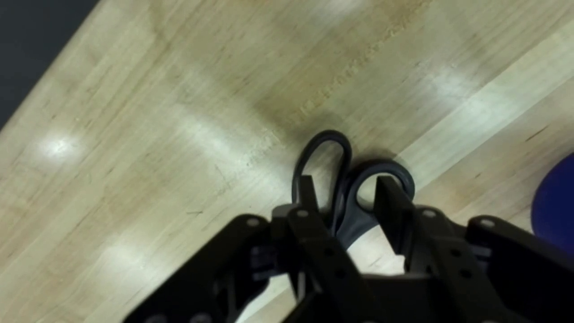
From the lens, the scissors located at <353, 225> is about 21 cm away.
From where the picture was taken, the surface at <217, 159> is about 21 cm away.
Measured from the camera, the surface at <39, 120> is 21 cm away.
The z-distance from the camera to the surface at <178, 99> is 20 cm.
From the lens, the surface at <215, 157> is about 21 cm away.
